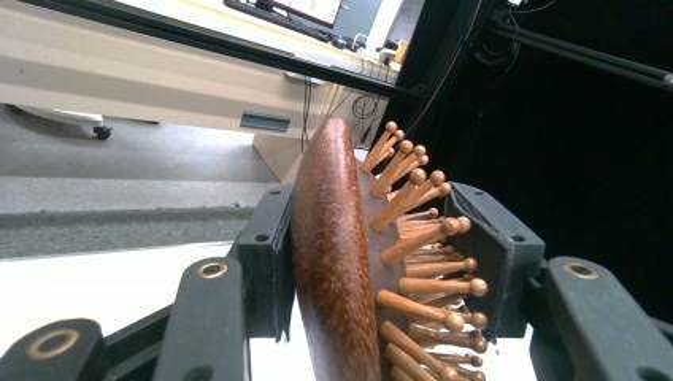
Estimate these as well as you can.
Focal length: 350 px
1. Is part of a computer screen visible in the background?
Yes
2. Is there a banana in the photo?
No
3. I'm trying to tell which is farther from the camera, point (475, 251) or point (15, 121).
point (15, 121)
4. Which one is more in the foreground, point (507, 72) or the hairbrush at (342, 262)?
hairbrush at (342, 262)
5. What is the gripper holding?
A wooden hairbrush
